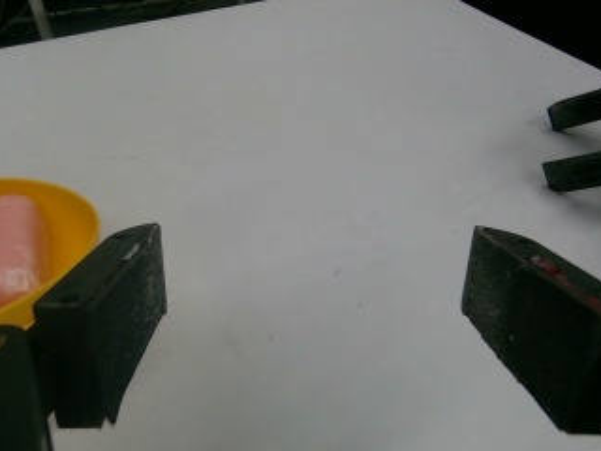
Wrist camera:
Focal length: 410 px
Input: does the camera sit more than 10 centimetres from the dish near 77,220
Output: Yes
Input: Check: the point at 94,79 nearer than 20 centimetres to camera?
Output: No
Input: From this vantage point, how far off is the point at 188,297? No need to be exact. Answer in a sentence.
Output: The picture puts the point at 188,297 at a depth of 21 centimetres.
